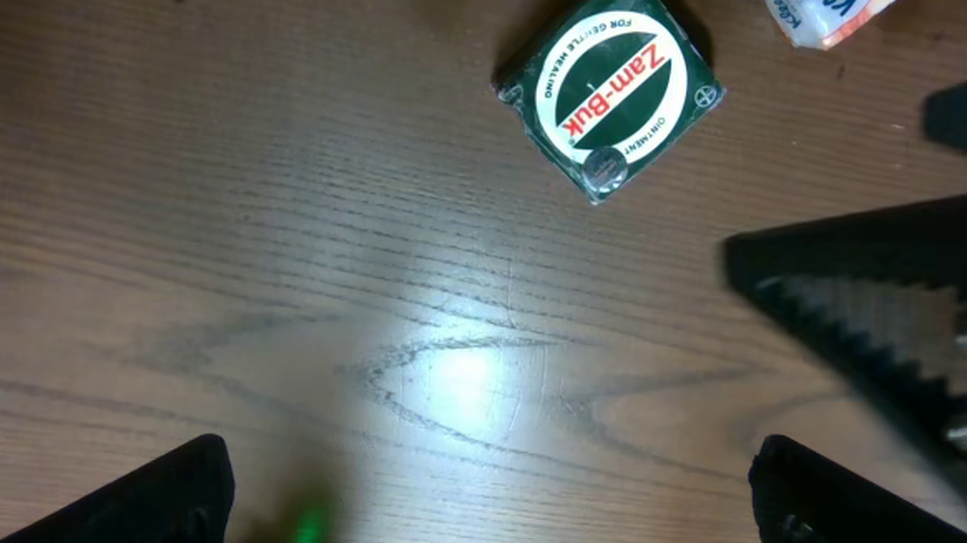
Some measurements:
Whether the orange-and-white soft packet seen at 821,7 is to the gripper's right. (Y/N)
Y
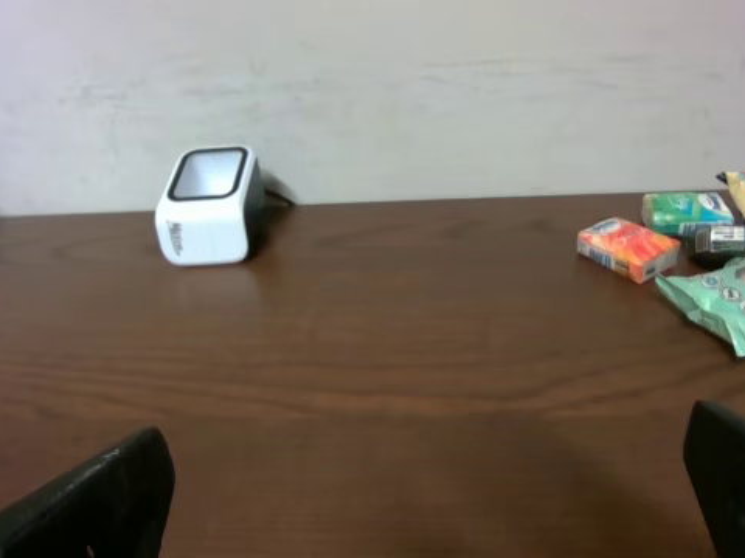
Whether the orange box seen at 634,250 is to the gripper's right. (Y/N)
Y
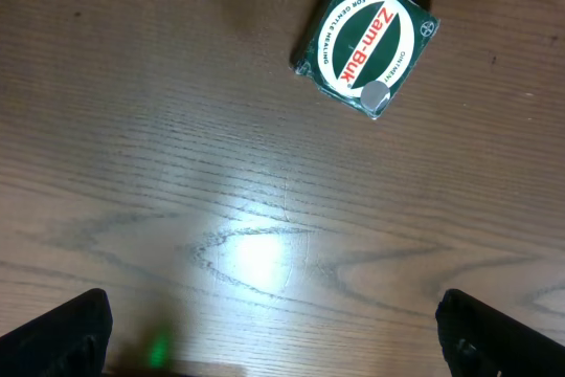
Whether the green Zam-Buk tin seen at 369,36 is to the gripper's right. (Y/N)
Y
